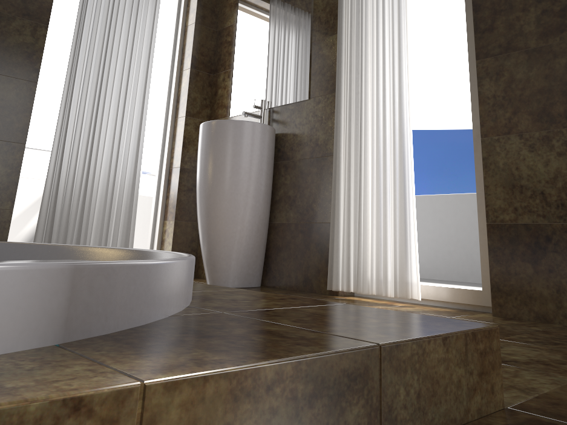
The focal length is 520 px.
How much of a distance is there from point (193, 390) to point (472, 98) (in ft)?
7.21

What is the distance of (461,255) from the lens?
16.7 feet

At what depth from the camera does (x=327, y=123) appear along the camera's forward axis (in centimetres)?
291

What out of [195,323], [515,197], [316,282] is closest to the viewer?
[195,323]

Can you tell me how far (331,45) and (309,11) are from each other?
33cm

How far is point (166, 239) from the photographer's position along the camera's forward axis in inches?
143

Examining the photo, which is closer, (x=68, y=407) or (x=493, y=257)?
(x=68, y=407)

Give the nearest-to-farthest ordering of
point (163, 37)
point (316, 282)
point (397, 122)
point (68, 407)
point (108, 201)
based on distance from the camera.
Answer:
point (68, 407) → point (397, 122) → point (316, 282) → point (108, 201) → point (163, 37)

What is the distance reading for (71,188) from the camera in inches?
120

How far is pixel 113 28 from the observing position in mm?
3198

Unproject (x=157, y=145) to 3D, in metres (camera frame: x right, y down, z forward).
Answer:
(-0.91, -0.48, 3.79)

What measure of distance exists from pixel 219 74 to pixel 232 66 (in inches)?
6.2

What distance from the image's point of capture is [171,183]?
12.0ft

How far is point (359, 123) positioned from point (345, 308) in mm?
1733

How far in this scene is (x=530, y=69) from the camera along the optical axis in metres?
2.08

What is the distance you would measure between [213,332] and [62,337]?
0.64 feet

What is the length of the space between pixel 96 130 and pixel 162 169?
67cm

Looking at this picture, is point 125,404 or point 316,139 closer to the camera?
point 125,404

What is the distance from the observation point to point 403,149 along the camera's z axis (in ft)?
8.13

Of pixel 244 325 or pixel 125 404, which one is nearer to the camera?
pixel 125 404

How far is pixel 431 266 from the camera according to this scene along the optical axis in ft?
17.5

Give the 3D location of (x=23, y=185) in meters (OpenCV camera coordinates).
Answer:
(-2.55, -0.27, 5.27)

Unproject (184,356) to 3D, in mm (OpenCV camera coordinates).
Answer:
(-103, 146, 604)
